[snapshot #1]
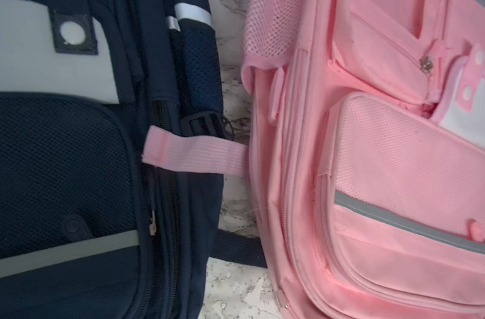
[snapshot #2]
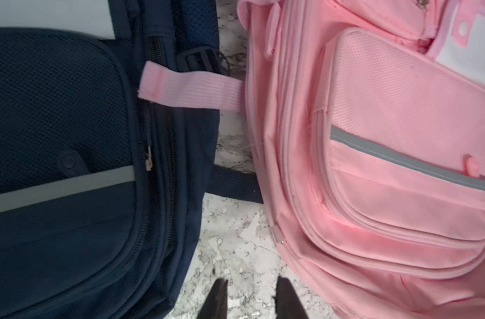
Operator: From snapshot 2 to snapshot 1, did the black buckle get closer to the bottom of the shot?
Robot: yes
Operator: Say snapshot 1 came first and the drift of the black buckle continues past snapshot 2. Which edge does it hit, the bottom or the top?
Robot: the top
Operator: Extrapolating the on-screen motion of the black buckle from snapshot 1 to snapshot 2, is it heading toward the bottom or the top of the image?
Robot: the top
